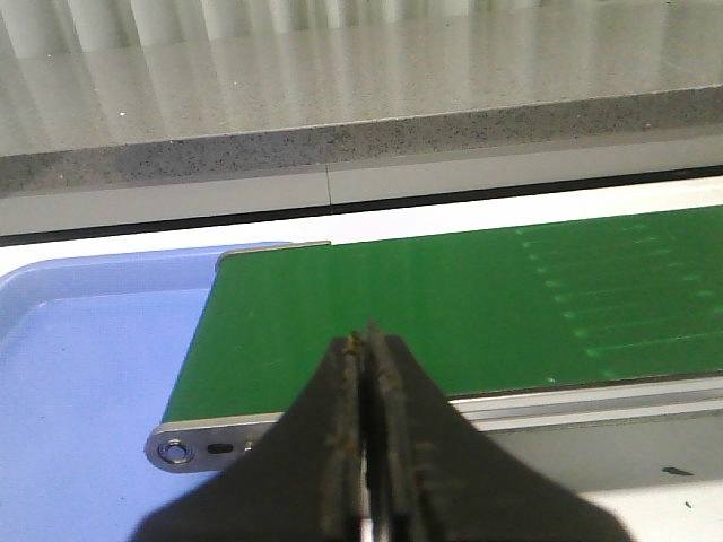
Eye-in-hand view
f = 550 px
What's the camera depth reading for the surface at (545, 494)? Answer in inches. ~2.5 inches
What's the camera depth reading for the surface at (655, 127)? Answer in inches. ~21.1 inches
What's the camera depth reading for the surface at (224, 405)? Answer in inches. ~10.1 inches
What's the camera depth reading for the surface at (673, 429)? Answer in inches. ~10.9 inches
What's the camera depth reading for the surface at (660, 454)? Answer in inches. ~11.0 inches
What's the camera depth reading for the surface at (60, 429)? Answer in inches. ~13.5 inches
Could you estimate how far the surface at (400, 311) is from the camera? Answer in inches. ~12.1 inches
